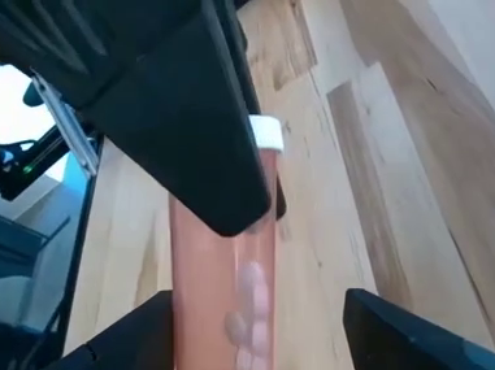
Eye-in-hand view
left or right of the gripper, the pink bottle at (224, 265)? Left.
